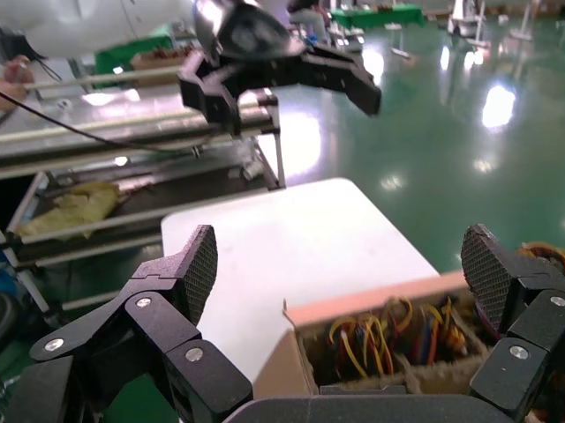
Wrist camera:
How far does the camera sit from the surface at (521,228)? In m, please. A rough figure will do. Reply in plain English.
Close to 2.1 m.
Distance between the surface at (521,228) and the surface at (41,143) please
In m, please. A rough figure will do. Reply in plain English.
About 2.3 m apart.
Looking at this photo, is the surface at (371,367) farther from the camera than the surface at (18,315)?
No
The surface at (259,200) or the surface at (41,143), which one's closer? Reply in plain English.
That's the surface at (259,200).
What distance separates the surface at (147,174) from the surface at (371,367)? In m, please. A rough figure will do. Reply in plain English.
1.9 m or so.
Which has the larger distance to the camera, the surface at (224,215) or the surface at (147,174)? Reply in plain English.
The more distant is the surface at (147,174).
